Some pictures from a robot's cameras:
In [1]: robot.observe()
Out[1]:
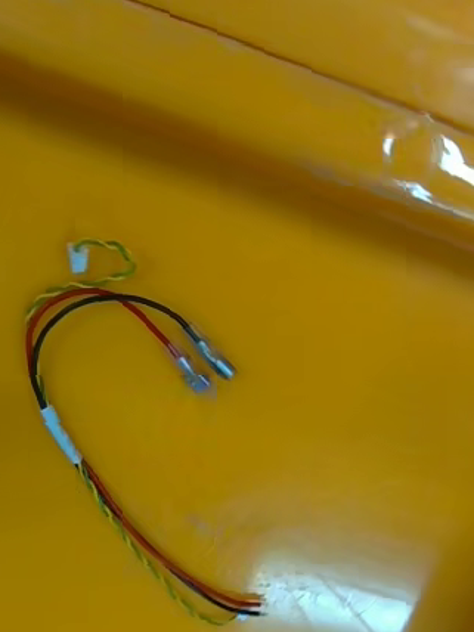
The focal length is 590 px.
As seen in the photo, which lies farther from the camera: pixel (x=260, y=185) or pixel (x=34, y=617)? pixel (x=34, y=617)
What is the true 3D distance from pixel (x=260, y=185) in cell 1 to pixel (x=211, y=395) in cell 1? ~2.8 inches
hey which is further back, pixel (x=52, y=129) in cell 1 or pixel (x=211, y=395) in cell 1 pixel (x=211, y=395) in cell 1
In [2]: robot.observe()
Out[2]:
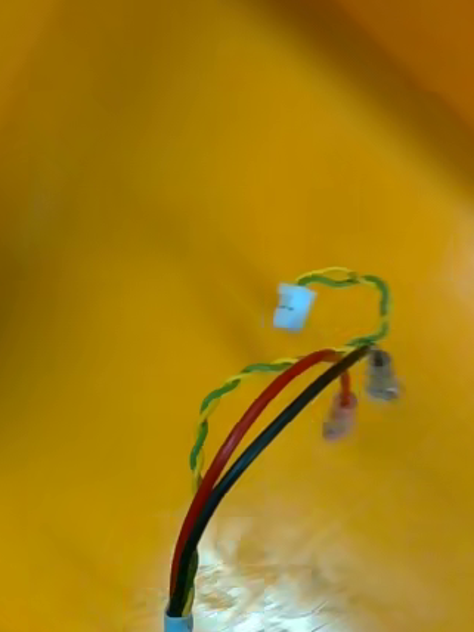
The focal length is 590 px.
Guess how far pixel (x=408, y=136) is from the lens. ~5.9 inches
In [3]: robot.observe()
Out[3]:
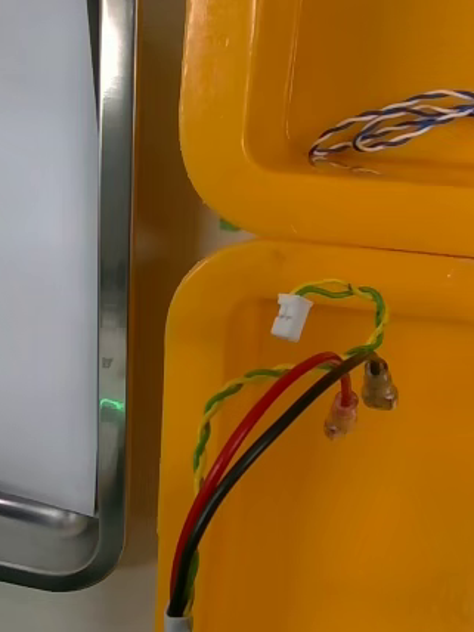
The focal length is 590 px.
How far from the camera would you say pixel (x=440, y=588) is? ~9.3 inches
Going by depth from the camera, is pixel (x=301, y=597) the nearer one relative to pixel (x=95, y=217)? no
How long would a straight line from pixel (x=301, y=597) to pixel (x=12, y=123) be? ~8.9 inches
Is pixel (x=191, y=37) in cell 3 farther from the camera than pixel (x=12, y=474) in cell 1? no
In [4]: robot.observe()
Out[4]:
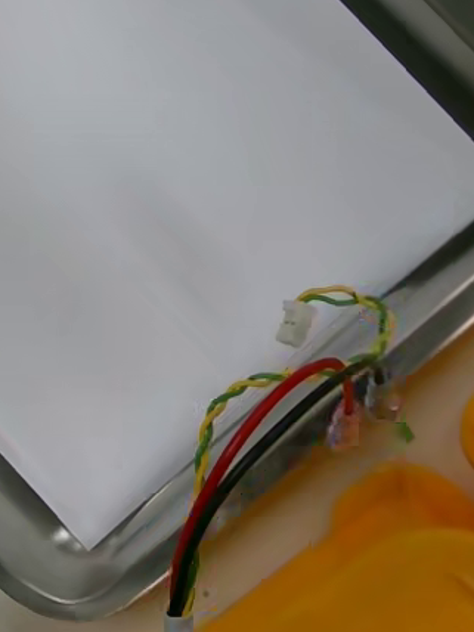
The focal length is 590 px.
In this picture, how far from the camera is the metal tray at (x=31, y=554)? ~8.9 inches
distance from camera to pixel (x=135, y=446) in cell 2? ~7.0 inches
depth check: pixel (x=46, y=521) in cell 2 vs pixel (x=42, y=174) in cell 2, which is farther pixel (x=46, y=521) in cell 2
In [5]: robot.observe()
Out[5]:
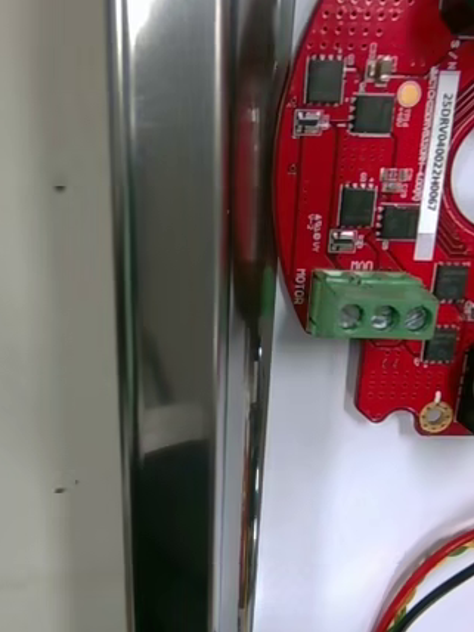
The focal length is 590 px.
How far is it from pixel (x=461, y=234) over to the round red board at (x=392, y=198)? ~0.7 inches
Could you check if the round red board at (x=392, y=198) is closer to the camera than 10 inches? yes
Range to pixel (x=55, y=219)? ~4.4 inches
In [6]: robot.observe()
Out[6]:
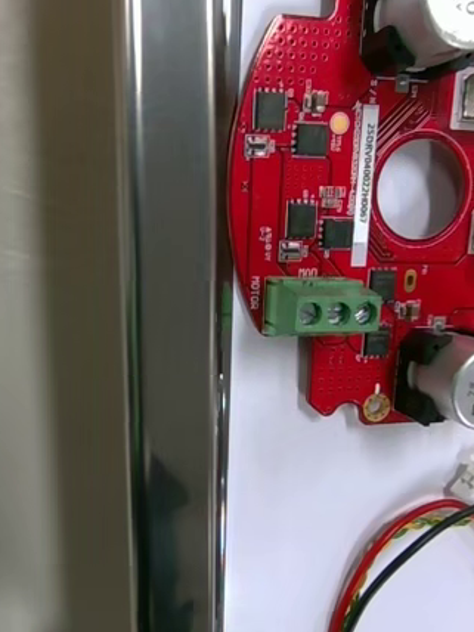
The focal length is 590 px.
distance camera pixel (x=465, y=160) ~4.9 inches
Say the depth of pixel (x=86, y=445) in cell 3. ~9.6 inches
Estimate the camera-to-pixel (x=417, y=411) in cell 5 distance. ~5.1 inches
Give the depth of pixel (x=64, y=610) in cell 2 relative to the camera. ~7.8 inches
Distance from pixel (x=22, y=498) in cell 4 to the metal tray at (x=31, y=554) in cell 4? ~1.0 inches
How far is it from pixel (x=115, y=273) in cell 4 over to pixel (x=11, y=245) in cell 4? ~1.7 inches
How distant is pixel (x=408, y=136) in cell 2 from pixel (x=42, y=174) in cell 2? ~3.6 inches
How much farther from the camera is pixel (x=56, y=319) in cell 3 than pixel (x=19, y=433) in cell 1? 1.2 inches
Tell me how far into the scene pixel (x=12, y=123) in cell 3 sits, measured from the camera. ~8.2 inches
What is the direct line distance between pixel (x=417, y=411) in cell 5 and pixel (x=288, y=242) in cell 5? ~1.9 inches
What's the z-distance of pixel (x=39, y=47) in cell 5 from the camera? ~4.1 inches
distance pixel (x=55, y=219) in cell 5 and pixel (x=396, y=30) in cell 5 ~2.8 inches
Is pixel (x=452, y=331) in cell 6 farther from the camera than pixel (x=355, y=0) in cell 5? yes
